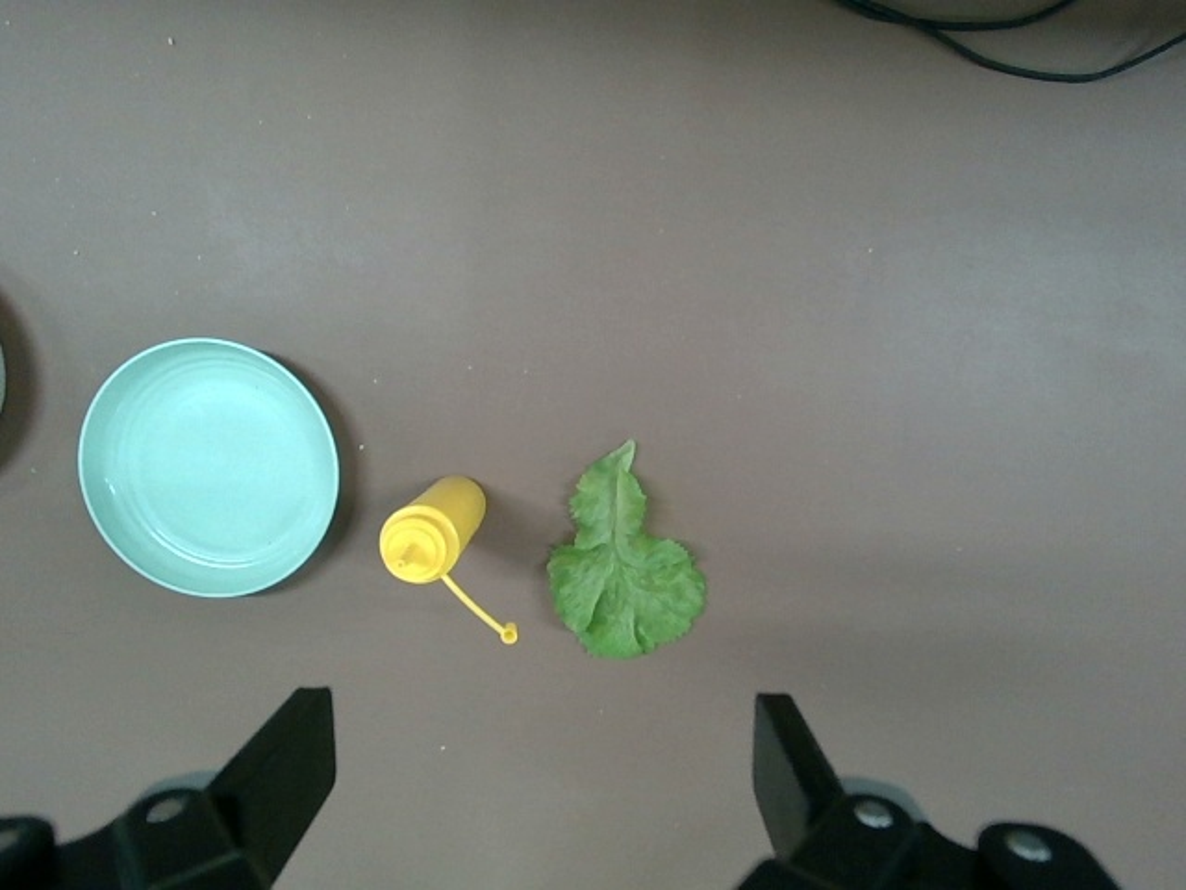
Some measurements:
Q1. Let's figure out how wide the mint green plate near (208, 455) is.
A1. About 19.7 centimetres.

Q2. How far is the mint green plate near (208, 455) from where the picture was taken?
A2. About 55.8 centimetres.

Q3. Is it the leaf near (627, 588) or the yellow squeeze bottle near (427, 536) that's farther from the camera?
A3. The leaf.

